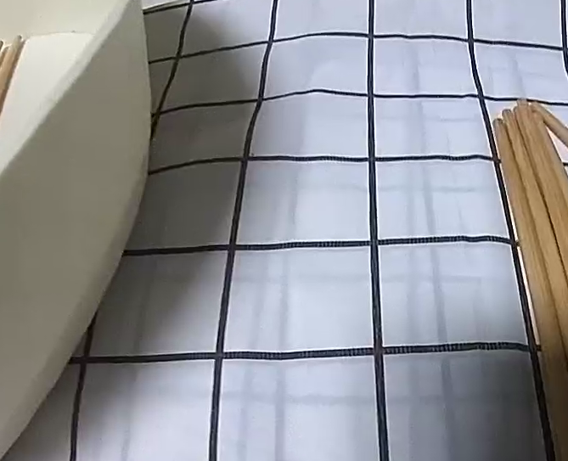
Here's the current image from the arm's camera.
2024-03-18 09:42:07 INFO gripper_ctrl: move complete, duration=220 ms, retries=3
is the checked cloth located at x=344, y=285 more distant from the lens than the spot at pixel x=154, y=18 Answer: no
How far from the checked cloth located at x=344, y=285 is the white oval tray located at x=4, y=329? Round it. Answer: 4 inches or so.
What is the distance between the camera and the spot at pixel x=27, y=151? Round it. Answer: It's roughly 4 inches from the lens.
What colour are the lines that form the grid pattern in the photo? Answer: Black
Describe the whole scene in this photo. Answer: A white cloth with a dark grid pattern covers the surface. A cream, curved-edged dish is partly visible on the left, with the ends of some wooden sticks inside it. A bunch of thin wooden sticks lies at the right edge.
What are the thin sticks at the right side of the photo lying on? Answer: A checked cloth
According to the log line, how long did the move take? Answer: The move took 220 ms.
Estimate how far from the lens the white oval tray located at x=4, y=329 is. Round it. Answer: It's about 4 inches away.
